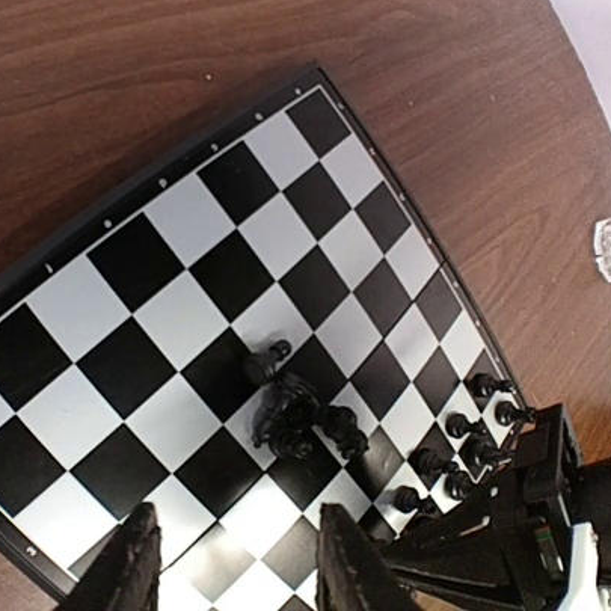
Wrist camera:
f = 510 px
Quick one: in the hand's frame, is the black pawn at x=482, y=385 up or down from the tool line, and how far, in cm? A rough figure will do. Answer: 10 cm down
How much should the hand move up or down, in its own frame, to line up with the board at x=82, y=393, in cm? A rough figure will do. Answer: 4 cm down
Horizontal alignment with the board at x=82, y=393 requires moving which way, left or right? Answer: left
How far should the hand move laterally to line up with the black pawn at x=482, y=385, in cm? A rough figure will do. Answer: 15 cm right
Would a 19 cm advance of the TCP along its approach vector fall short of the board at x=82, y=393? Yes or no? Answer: no
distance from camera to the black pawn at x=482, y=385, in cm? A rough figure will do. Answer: 29 cm
